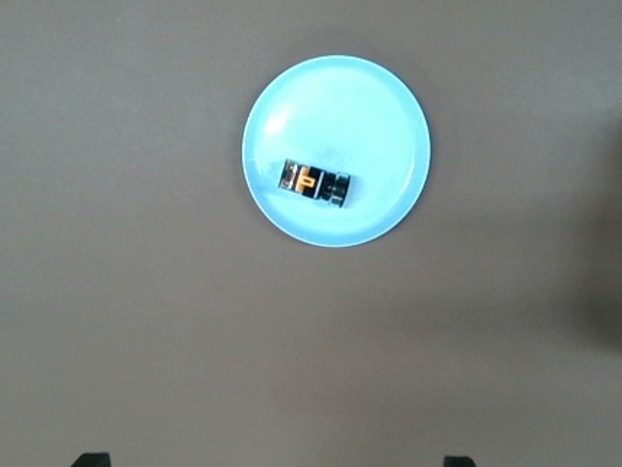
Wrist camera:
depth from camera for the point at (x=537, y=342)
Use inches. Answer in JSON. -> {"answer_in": 23.6}
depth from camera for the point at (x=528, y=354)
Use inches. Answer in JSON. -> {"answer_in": 23.7}
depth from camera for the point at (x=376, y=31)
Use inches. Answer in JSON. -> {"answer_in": 22.2}
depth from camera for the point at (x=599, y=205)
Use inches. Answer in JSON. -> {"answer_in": 22.8}
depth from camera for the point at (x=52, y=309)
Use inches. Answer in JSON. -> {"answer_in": 24.2}
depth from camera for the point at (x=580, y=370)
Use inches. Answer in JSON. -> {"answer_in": 23.7}
